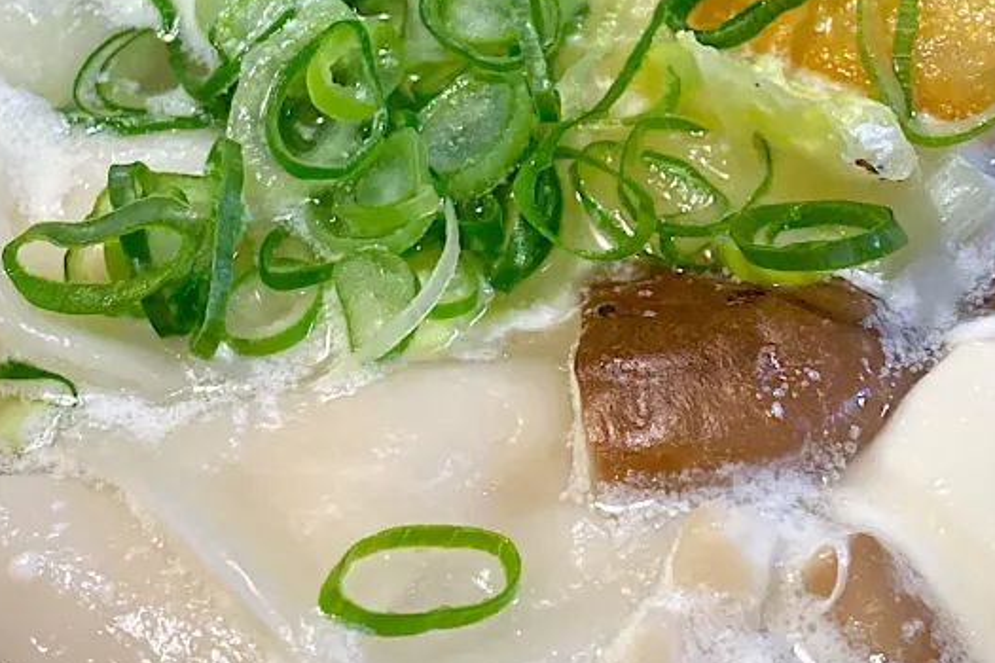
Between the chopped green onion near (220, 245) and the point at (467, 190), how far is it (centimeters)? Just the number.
2.6

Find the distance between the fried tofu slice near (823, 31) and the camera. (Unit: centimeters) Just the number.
28.6

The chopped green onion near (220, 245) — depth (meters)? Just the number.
0.265

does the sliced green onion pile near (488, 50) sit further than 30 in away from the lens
no

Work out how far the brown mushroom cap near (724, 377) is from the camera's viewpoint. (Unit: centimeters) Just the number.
25.4

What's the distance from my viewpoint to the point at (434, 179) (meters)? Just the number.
0.271

